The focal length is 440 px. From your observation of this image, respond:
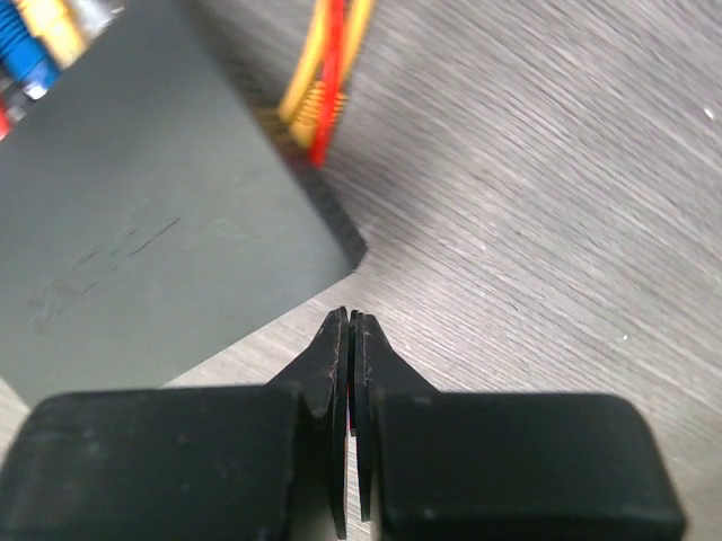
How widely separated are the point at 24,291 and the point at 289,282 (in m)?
0.104

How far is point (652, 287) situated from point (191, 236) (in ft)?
0.585

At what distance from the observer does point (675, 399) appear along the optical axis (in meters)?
0.199

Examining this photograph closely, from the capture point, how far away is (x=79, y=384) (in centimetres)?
17.6

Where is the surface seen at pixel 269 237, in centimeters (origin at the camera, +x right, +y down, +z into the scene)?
(-3.0, -1.0, 14.1)

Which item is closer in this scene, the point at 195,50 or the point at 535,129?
the point at 195,50

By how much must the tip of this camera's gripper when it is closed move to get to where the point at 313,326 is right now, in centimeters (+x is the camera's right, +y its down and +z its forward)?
(-2.0, 0.7, 5.0)

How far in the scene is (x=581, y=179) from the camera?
16.3cm

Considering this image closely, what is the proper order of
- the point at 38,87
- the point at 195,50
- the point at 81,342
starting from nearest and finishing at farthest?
the point at 195,50 → the point at 38,87 → the point at 81,342

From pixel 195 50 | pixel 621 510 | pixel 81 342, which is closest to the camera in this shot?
pixel 621 510

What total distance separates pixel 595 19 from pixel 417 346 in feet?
0.456

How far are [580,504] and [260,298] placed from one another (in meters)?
0.130

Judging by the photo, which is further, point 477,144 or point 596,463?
point 477,144

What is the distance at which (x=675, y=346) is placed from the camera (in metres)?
0.188

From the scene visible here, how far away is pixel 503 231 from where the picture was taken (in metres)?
0.174

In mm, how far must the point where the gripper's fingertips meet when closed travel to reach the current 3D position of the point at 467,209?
64

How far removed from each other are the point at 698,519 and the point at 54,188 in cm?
32.8

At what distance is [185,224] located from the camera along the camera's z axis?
14.4 cm

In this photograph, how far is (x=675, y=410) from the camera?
0.201 meters

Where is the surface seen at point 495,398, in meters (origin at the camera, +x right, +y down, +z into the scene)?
(0.010, 0.010, 0.034)

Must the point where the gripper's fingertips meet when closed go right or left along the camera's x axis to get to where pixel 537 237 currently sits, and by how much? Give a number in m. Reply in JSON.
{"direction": "right", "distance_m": 0.072}

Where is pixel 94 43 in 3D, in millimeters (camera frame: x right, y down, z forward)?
(-79, -67, 128)

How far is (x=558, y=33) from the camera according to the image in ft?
0.475

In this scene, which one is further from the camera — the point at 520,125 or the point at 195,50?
the point at 520,125

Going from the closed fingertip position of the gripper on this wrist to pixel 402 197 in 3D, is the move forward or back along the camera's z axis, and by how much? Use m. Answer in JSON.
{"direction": "forward", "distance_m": 0.023}

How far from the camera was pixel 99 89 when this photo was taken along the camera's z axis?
13.2 centimetres

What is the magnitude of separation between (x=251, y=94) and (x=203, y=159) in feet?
0.086
